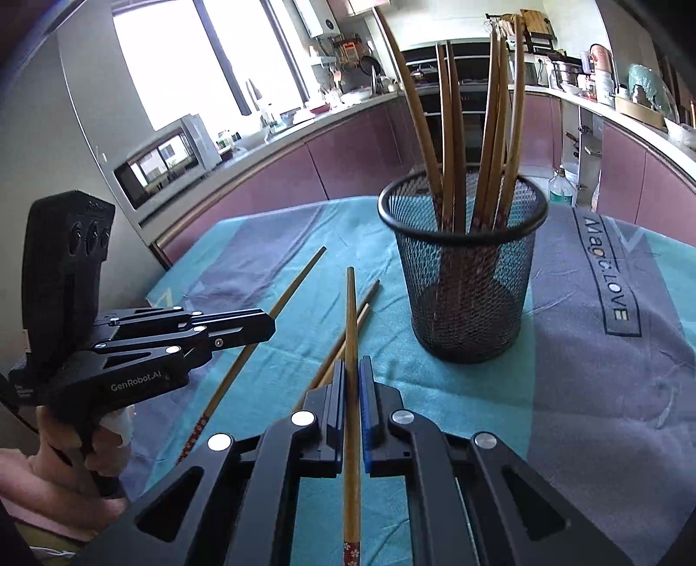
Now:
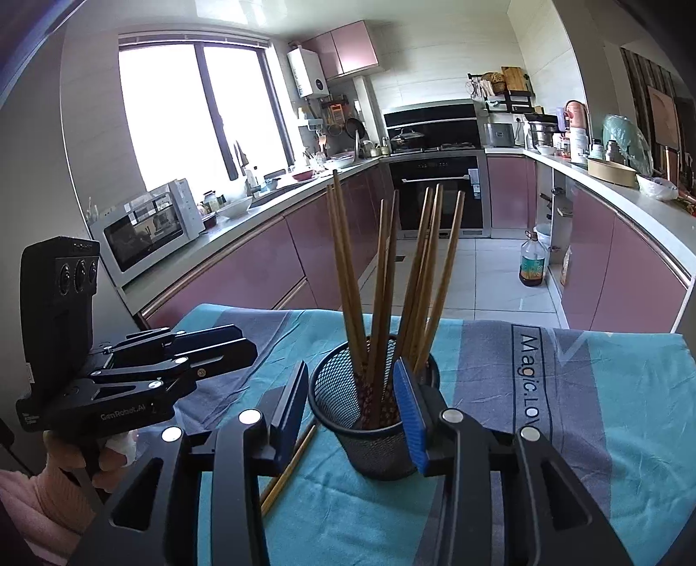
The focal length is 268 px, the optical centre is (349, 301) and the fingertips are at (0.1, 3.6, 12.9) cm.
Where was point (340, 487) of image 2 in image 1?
[411, 377]
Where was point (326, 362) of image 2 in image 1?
[395, 189]
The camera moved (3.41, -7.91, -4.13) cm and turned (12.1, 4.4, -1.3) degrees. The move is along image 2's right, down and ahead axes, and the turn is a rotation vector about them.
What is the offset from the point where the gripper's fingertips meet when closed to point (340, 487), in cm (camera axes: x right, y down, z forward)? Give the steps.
In image 1: (411, 377)
Lens distortion: too large to triangulate
Estimated depth ~ 19.2 cm
Right of the camera ~ -0.8 cm
Down from the camera ~ 16.1 cm
From the fingertips = (right, down, depth) - fingertips = (-0.8, 16.1, 19.2) - (0.1, 3.6, 12.9) = (-0.9, 12.5, 6.3) cm
Between the fingers? no
